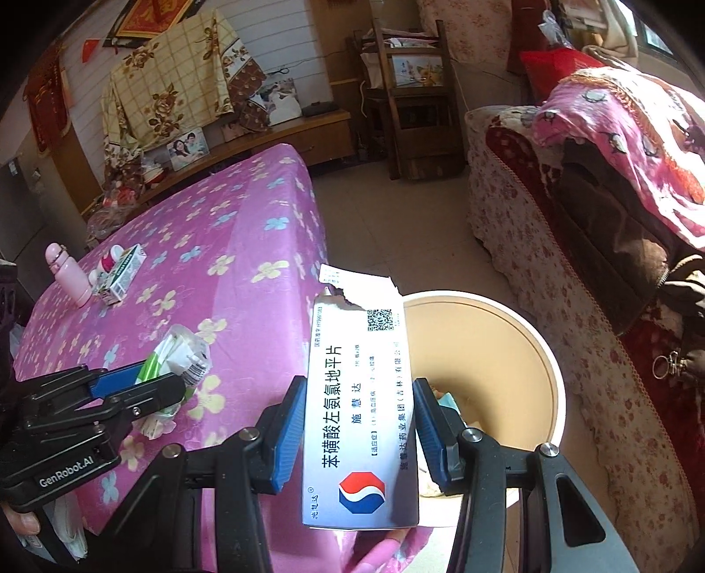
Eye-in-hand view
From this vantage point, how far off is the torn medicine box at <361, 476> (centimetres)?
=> 8.9 cm
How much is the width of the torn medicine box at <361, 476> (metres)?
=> 0.044 m
